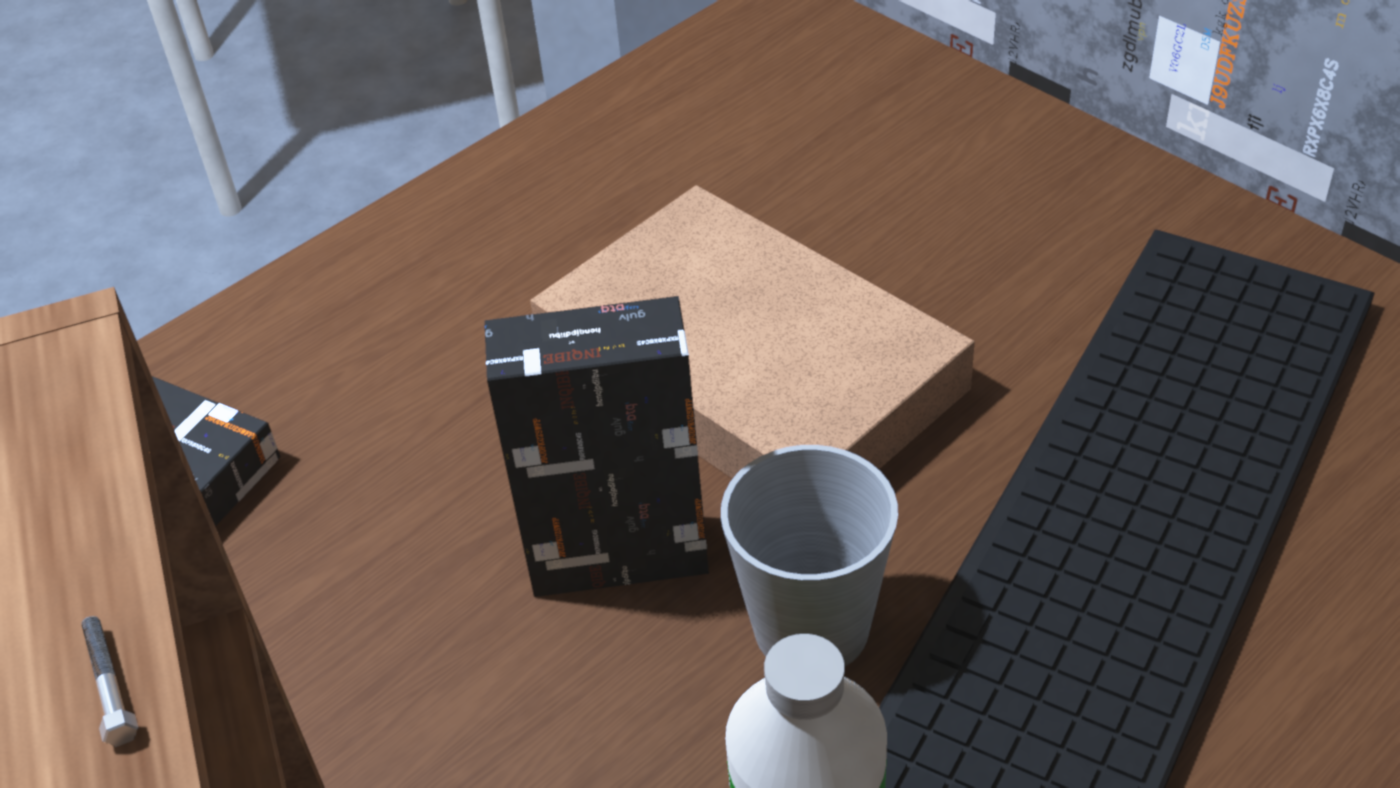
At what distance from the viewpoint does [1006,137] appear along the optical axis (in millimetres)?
1090

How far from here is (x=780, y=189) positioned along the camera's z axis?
1.066 m

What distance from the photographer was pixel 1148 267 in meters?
0.968

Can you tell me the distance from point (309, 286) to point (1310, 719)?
0.626m

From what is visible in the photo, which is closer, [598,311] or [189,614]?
[189,614]

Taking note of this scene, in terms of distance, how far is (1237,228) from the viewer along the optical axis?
1012 millimetres

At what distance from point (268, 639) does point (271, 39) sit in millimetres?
1774

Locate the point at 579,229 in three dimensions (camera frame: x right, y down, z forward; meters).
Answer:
(-0.077, -0.105, 1.050)

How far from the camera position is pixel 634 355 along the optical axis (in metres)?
0.738

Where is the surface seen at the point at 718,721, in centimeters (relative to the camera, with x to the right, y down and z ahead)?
(0.9, 15.6, 78.8)

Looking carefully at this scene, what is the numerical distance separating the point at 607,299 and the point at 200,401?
0.234 m

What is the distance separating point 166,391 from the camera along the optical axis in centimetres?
92.7

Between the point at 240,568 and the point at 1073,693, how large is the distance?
43.1cm

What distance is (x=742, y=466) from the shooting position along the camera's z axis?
878 millimetres

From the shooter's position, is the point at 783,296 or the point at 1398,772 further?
the point at 783,296

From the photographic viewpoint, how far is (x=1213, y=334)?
92.5 cm

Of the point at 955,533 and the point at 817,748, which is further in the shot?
the point at 955,533

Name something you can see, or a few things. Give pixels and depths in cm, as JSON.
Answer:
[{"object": "bolt", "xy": [115, 714], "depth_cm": 41.0}, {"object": "keyboard", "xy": [1127, 532], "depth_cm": 83.3}]
